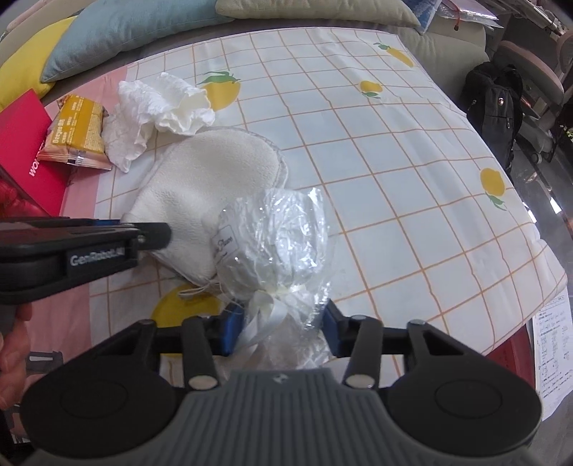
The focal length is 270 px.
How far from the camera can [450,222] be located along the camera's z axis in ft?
0.677

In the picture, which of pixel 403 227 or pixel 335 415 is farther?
pixel 403 227

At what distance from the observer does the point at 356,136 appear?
251mm

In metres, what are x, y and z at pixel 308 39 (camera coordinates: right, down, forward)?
(0.043, -0.339, 0.356)

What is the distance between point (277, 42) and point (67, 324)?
46.9cm

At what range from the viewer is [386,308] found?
0.176 m

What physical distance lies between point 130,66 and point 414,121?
46.0 centimetres

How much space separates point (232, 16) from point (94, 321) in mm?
538

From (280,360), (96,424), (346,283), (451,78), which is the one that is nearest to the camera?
(96,424)

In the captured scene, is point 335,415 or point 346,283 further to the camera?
point 346,283

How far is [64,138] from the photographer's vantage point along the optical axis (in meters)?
0.189

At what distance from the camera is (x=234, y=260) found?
0.396ft

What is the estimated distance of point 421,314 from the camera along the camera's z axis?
172 millimetres

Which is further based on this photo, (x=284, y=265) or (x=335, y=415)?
(x=284, y=265)

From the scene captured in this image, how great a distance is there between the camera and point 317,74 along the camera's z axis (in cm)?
30.6

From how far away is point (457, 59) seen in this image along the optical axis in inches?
20.48

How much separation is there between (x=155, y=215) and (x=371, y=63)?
1.236ft

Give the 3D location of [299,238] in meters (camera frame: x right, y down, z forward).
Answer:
(0.008, -0.002, 0.131)

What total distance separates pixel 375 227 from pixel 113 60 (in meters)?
0.624

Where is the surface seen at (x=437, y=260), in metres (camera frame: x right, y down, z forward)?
(0.125, 0.015, 0.191)

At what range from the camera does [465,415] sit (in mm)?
38

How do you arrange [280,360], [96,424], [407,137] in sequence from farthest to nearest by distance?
[407,137] > [280,360] > [96,424]

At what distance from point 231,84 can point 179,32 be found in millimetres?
296
